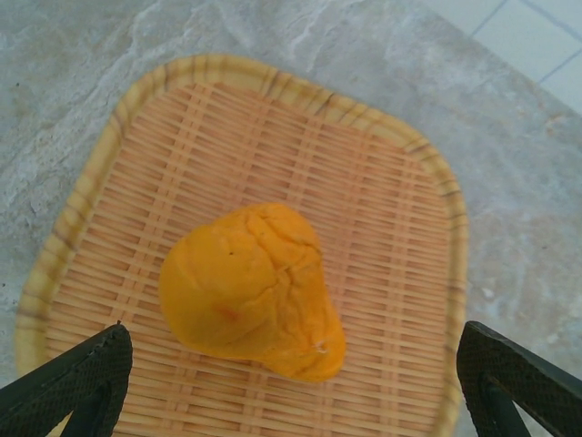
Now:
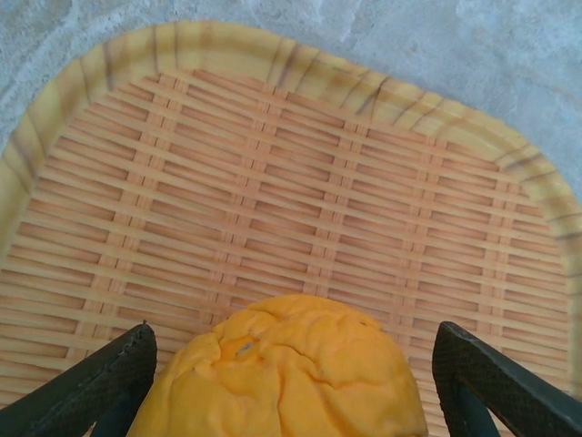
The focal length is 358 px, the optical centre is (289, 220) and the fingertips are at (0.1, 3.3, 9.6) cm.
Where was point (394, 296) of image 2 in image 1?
[338, 228]
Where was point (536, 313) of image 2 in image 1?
[427, 240]
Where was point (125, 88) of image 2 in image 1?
[174, 91]
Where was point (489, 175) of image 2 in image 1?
[399, 156]
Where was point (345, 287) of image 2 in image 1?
[307, 220]
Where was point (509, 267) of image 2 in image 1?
[412, 213]
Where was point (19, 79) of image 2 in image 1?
[100, 84]
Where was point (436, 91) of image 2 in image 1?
[365, 103]
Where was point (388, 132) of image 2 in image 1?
[335, 126]
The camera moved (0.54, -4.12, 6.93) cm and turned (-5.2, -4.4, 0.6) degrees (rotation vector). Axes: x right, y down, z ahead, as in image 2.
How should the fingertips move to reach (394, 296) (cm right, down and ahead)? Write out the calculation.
Same point in image 1: (338, 228)
Lens distortion: small
Without the rotation = (338, 228) rotated by (5.2, 4.4, -0.6) degrees = (366, 195)
Shift in y = 195 - 296 = -101 px
Pixels from centre = 195 - 220 = -25 px
Depth = (focal length * move down - pixels from centre * move ahead) / shift = (358 * (-4.12) - (-25) * 6.93) / (-101) = (-1474.96 - (-173.25)) / (-101) = -1301.71 / (-101) = 12.9 cm
Right of the camera = (x - centre x) * depth / focal length = (394 - 289) * 12.9 / 358 = 3.8 cm
Down from the camera = (y - centre y) * depth / focal length = (296 - 220) * 12.9 / 358 = 2.7 cm
Offset = (right, down, depth) - fingertips = (3.8, 2.7, 12.9) - (0.1, 3.3, 9.6) = (3.7, -0.6, 3.3) cm
Is that point where the fingertips would close? no
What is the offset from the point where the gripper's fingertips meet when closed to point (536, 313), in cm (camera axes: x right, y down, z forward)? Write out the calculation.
Same point in image 1: (427, 240)
Lens distortion: small
Without the rotation = (427, 240) rotated by (5.2, 4.4, -0.6) degrees = (460, 206)
Shift in y = 206 - 313 = -107 px
Pixels from centre = 206 - 220 = -14 px
Depth = (focal length * move down - pixels from centre * move ahead) / shift = (358 * (-4.12) - (-14) * 6.93) / (-107) = (-1474.96 - (-97.02)) / (-107) = -1377.94 / (-107) = 12.9 cm
Right of the camera = (x - centre x) * depth / focal length = (536 - 289) * 12.9 / 358 = 8.9 cm
Down from the camera = (y - centre y) * depth / focal length = (313 - 220) * 12.9 / 358 = 3.4 cm
Offset = (right, down, depth) - fingertips = (8.9, 3.4, 12.9) - (0.1, 3.3, 9.6) = (8.8, 0.1, 3.3) cm
Is that point where the fingertips would close? no
